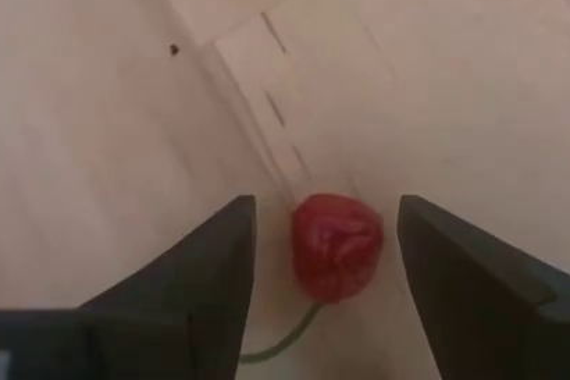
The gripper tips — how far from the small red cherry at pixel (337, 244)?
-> 0.4 inches
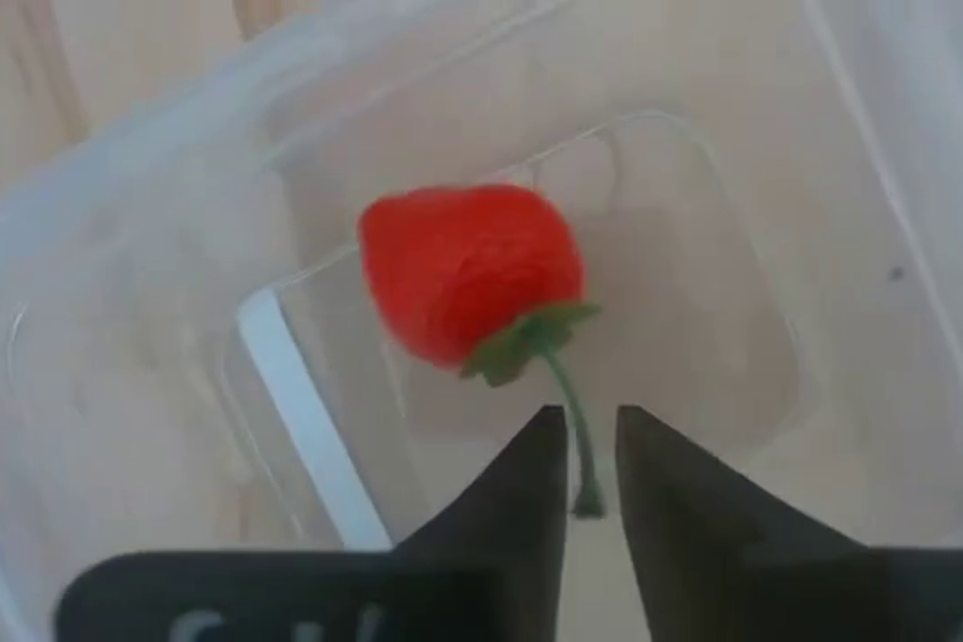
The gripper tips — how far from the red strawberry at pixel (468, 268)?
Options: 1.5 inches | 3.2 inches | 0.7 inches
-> 1.5 inches
